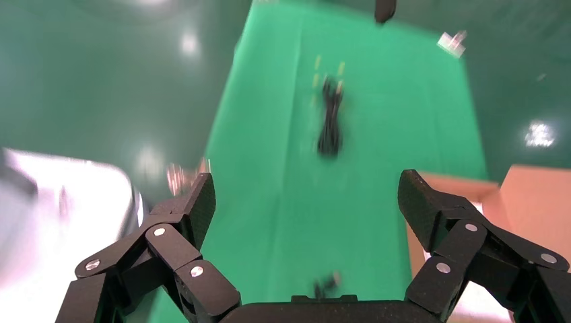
I'd like to know the distance between pixel (178, 35) and pixel (100, 223). Report lengths in cm. A rough figure will do. Spell it out.

forty-two centimetres

Checking: how far is pixel (178, 35) from my camera right now, in cm? A rough figure will do. Spell it out.

sixty-four centimetres

Pixel (526, 171) or pixel (106, 157): which one is farther away from the camera?

pixel (526, 171)

